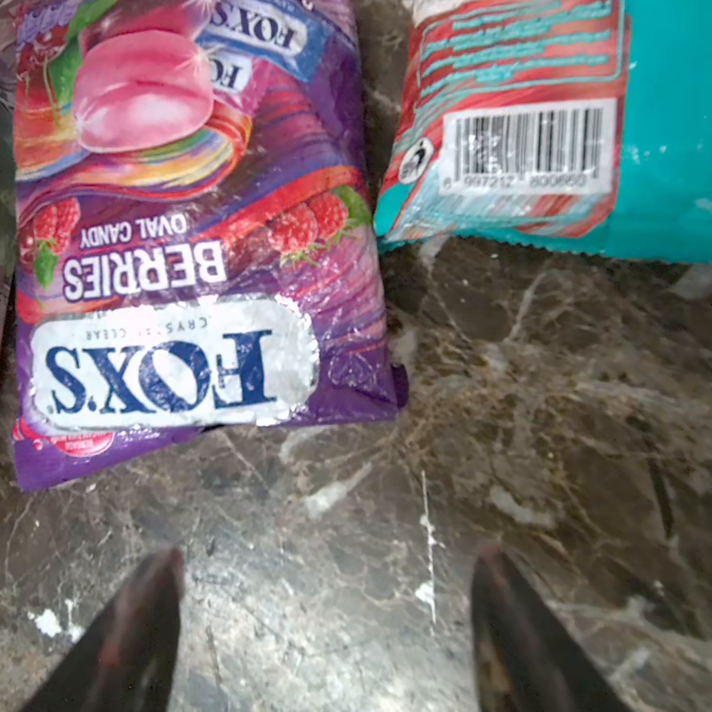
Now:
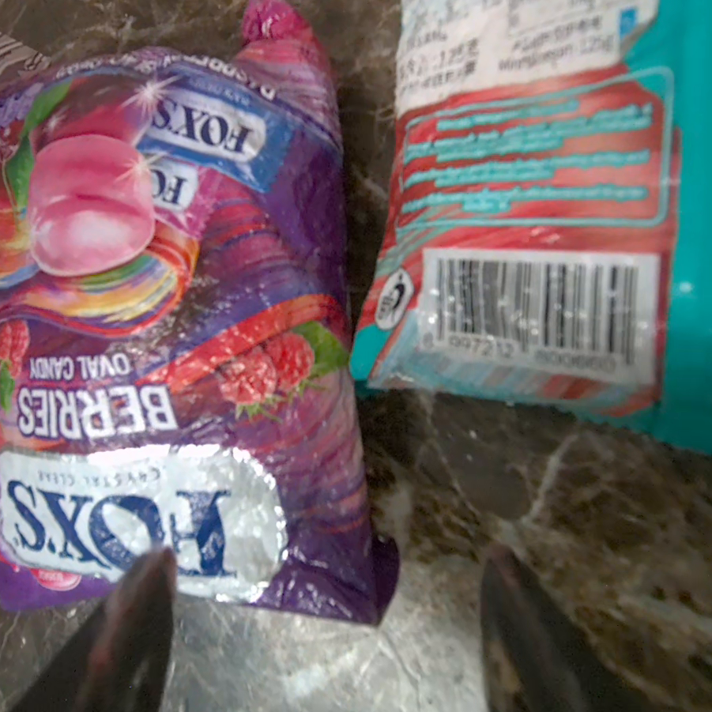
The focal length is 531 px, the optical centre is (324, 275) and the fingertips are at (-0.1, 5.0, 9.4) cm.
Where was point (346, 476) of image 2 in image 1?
[372, 308]
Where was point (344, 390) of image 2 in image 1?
[370, 242]
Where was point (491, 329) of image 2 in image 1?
[498, 166]
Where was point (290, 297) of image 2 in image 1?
[328, 165]
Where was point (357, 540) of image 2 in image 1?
[381, 357]
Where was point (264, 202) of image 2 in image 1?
[306, 89]
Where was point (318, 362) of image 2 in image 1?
[351, 217]
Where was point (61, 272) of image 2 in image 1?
[119, 148]
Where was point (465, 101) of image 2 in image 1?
[475, 7]
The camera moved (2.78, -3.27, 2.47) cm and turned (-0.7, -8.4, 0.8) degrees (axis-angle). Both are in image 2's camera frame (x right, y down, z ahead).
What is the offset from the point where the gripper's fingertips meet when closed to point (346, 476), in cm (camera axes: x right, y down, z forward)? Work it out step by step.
In image 1: (372, 308)
Lens distortion: small
Without the rotation = (372, 308) rotated by (0.7, 8.4, -0.8) degrees = (452, 301)
Shift in y = 301 − 476 = -175 px
Pixels from centre = 301 − 275 = 26 px
Depth = (focal length × move down − pixels from centre × move ahead) / shift = (531 × (-3.27) − 26 × 2.47) / (-175) = (-1736.37 − 64.22) / (-175) = -1800.59 / (-175) = 10.3 cm
Right of the camera ≈ 0.4 cm
Down from the camera ≈ 3.7 cm
From the fingertips = (right, down, depth) − fingertips = (0.4, 3.7, 10.3) − (-0.1, 5.0, 9.4) = (0.5, -1.3, 0.9) cm
Between the fingers? maybe
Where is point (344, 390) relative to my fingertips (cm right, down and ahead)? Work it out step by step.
In image 1: (370, 242)
Lens distortion: small
Without the rotation = (370, 242) rotated by (0.7, 8.4, -0.8) degrees = (450, 233)
Shift in y = 233 − 390 = -157 px
Pixels from centre = 233 − 275 = -42 px
Depth = (focal length × move down − pixels from centre × move ahead) / shift = (531 × (-3.27) − (-42) × 2.47) / (-157) = (-1736.37 − (-103.74)) / (-157) = -1632.63 / (-157) = 10.4 cm
Right of the camera ≈ 0.4 cm
Down from the camera ≈ 2.1 cm
From the fingertips = (right, down, depth) − fingertips = (0.4, 2.1, 10.4) − (-0.1, 5.0, 9.4) = (0.5, -2.9, 1.0) cm
Between the fingers? no
